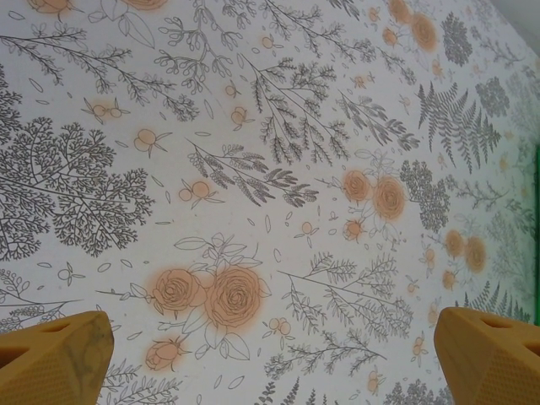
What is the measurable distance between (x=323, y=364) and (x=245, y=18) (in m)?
0.276

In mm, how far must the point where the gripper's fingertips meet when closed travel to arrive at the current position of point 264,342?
159

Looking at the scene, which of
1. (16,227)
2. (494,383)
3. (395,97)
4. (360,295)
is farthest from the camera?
(395,97)

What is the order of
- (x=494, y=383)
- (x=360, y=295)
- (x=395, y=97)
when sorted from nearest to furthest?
1. (x=494, y=383)
2. (x=360, y=295)
3. (x=395, y=97)

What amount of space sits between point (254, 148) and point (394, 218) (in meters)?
0.155

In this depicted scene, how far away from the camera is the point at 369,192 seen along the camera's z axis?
11.78 inches

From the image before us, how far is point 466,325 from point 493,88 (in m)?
0.448

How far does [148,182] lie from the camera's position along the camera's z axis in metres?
0.209

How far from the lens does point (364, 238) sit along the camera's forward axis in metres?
0.291

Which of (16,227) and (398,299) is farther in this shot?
(398,299)

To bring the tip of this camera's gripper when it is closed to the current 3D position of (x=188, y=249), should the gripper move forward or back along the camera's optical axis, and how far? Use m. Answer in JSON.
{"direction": "forward", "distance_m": 0.124}

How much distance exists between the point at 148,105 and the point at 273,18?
0.129 m

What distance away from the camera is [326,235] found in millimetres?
272

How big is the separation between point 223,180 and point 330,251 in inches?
4.21

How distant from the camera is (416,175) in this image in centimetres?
33.1

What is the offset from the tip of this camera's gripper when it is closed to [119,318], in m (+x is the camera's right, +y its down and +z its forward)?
(-0.089, 0.034, 0.101)

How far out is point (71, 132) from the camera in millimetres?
191

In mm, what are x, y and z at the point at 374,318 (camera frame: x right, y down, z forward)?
(94, 101, 289)

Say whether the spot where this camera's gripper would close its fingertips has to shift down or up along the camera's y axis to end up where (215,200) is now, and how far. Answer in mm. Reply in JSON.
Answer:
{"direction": "up", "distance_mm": 36}

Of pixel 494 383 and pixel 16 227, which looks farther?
pixel 16 227

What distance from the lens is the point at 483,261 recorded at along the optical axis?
14.77 inches

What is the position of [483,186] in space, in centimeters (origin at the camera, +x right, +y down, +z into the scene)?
(25.5, -1.9, 38.7)

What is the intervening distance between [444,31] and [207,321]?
39.8 centimetres

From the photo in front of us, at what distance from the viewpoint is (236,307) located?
0.754 feet

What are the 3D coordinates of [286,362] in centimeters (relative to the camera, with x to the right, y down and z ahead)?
(1.5, 11.8, 24.5)

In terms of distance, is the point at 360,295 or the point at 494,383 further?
the point at 360,295

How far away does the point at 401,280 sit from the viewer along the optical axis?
30.9 cm
